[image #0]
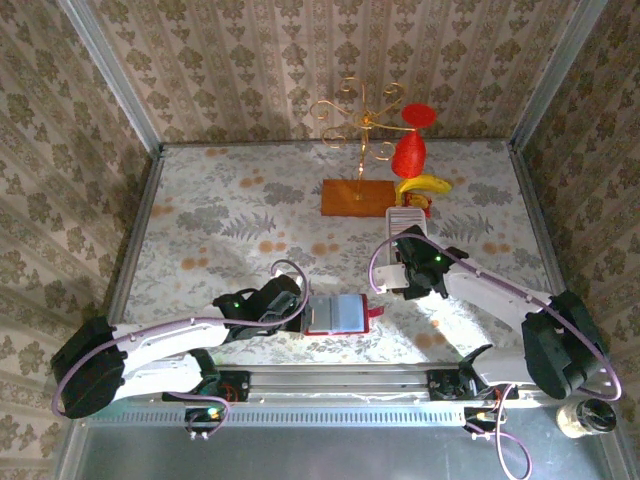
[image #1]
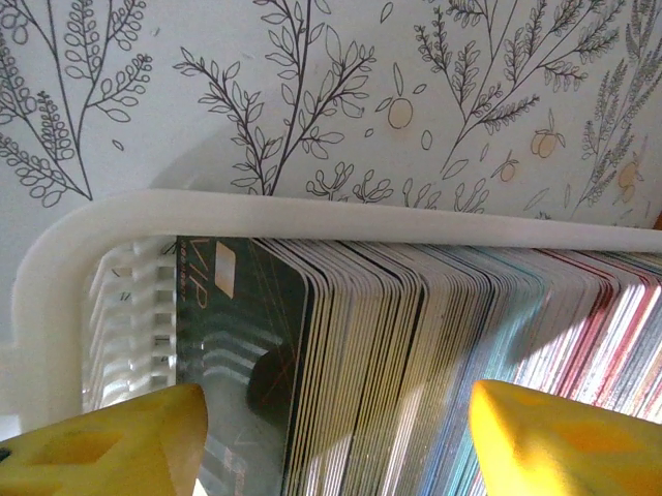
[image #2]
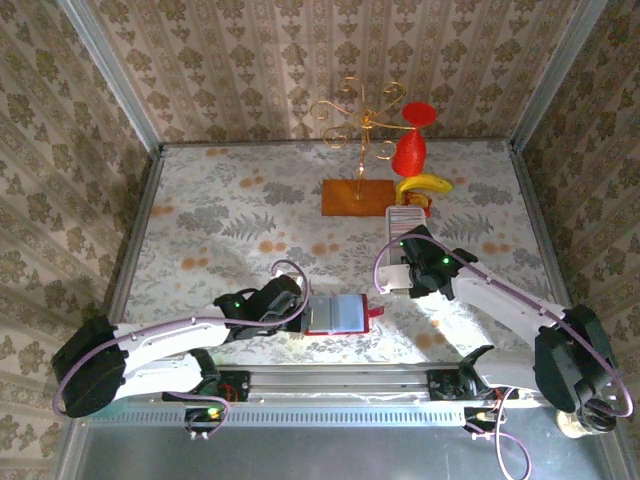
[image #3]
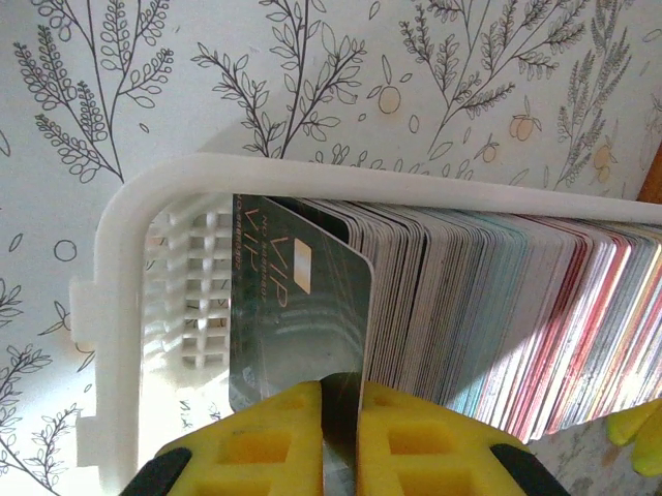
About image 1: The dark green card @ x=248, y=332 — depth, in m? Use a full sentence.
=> As far as I can tell, the dark green card @ x=248, y=332 is 0.082 m from the camera.
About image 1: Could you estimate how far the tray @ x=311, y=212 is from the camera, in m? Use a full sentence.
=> The camera's distance to the tray @ x=311, y=212 comes out to 0.077 m.
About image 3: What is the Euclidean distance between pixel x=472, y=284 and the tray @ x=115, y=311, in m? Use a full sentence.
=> Taking depth into account, pixel x=472, y=284 and the tray @ x=115, y=311 are 0.085 m apart.
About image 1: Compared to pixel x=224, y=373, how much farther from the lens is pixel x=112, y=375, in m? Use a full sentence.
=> Taking pixel x=224, y=373 as the reference, pixel x=112, y=375 is farther away by 0.024 m.
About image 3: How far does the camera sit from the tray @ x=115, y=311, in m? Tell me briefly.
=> The tray @ x=115, y=311 sits 0.084 m from the camera.
